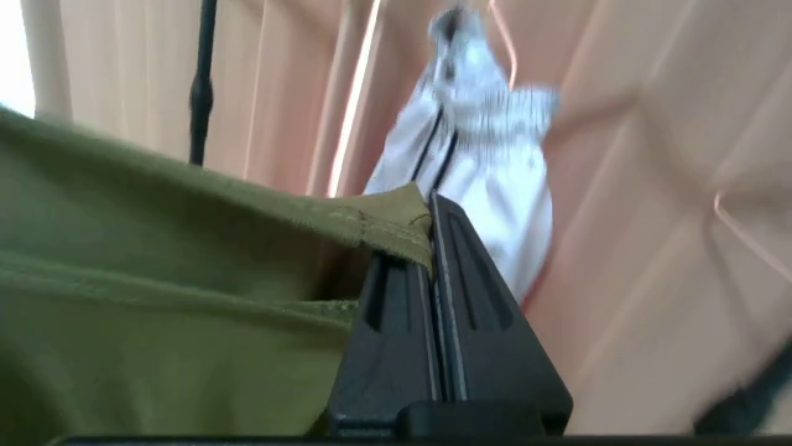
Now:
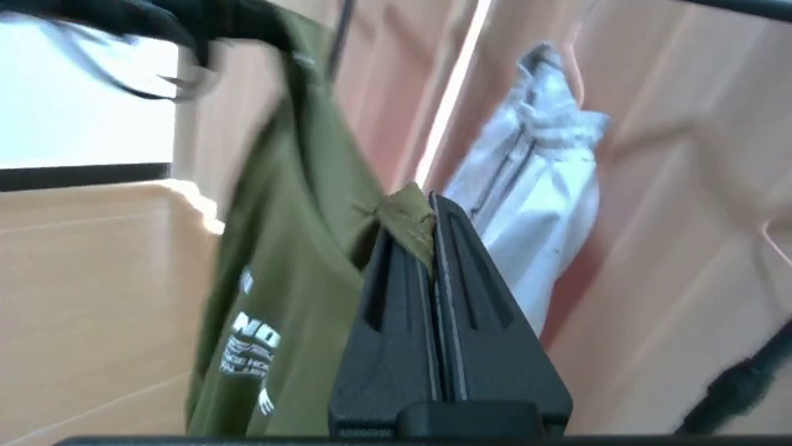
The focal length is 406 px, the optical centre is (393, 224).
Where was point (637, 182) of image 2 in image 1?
[579, 167]
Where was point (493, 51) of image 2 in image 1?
[402, 19]
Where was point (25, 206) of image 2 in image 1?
out of view
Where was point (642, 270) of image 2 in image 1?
[591, 266]
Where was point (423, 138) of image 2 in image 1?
[333, 128]
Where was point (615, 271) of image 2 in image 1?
[561, 270]
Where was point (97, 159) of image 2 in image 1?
out of view
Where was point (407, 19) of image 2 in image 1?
out of view
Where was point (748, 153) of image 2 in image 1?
[699, 126]
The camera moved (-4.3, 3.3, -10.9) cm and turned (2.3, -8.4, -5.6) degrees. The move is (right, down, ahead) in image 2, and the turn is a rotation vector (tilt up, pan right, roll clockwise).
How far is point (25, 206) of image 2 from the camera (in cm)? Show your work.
In image 1: out of view, so can't triangulate
Depth ≈ 149.2 cm
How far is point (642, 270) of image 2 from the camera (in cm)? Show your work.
In image 1: (591, 266)
Lens distortion: small
Corrected for the turn = (591, 266) rotated by (-2.3, 8.4, 5.6) degrees = (666, 311)
Disparity in y = 311 - 270 = 41 px
Pixels from centre = 311 - 224 = 87 px
Depth = (focal length × move down - pixels from centre × move ahead) / disparity = (406 × 3.3 - 87 × (-10.9)) / 41 = (1339.8 - (-948.3)) / 41 = 2288.1 / 41 = 55.8 cm
